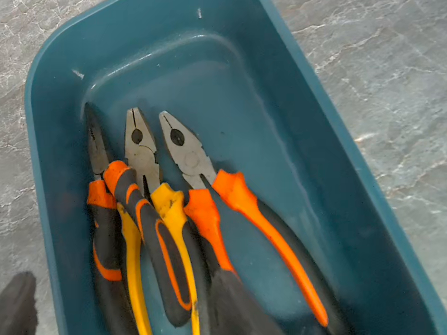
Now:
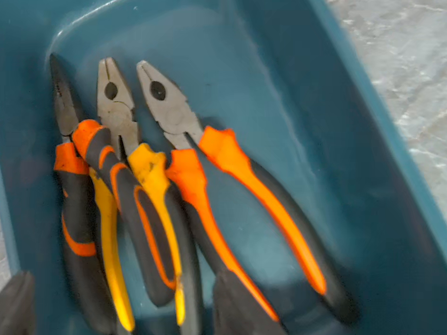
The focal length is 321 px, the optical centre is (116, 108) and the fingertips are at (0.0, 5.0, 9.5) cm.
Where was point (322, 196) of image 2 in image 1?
[324, 236]
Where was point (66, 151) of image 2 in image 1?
[97, 188]
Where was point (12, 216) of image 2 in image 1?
[54, 244]
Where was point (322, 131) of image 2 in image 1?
[321, 177]
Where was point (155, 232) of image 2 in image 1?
[173, 261]
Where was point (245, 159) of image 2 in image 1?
[253, 200]
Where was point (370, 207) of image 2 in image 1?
[361, 245]
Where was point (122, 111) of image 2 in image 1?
[146, 154]
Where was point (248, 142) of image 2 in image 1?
[256, 185]
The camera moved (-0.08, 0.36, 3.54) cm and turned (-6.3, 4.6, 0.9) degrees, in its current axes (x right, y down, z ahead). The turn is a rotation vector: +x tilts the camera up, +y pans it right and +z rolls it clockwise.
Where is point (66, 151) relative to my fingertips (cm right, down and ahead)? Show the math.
In image 1: (97, 188)
Lens distortion: small
With the camera's turn undone = (97, 188) rotated by (6.3, -4.6, -0.9) degrees = (73, 152)
Parallax in x = 73 − 66 = 7 px, too small to triangulate
Depth by eye ≈ 19.2 cm
Right of the camera ≈ -3.0 cm
Down from the camera ≈ 2.4 cm
Offset = (right, down, depth) − fingertips = (-3.0, 2.4, 19.2) − (0.0, 5.0, 9.5) = (-3.0, -2.6, 9.7) cm
Between the fingers? no
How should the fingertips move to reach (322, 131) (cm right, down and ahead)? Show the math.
In image 1: (321, 177)
Lens distortion: small
With the camera's turn undone = (321, 177) rotated by (6.3, -4.6, -0.9) degrees = (284, 136)
Parallax in x = 284 − 322 = -38 px
Pixels from centre = 284 − 116 = 168 px
Depth = (focal length × move right − pixels from centre × move ahead) ÷ parallax = (321 × (-0.08) − 168 × 3.54) ÷ (-38) = (-25.68 − 594.72) ÷ (-38) = -620.4 ÷ (-38) = 16.3 cm
Right of the camera = (x − centre x) × depth ÷ focal length = (322 − 116) × 16.3 ÷ 321 = 10.5 cm
Down from the camera = (y − centre y) × depth ÷ focal length = (131 − 108) × 16.3 ÷ 321 = 1.2 cm
Offset = (right, down, depth) − fingertips = (10.5, 1.2, 16.3) − (0.0, 5.0, 9.5) = (10.5, -3.8, 6.8) cm
Between the fingers? no
